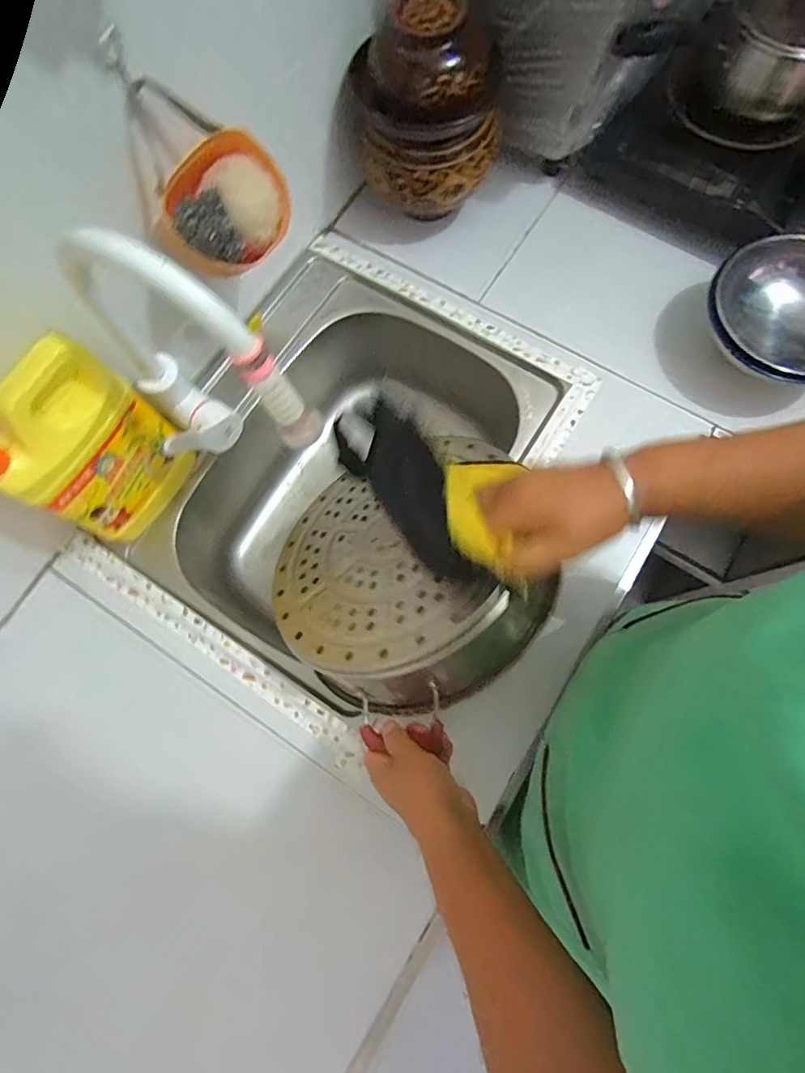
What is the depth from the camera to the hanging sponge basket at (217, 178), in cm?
46.4
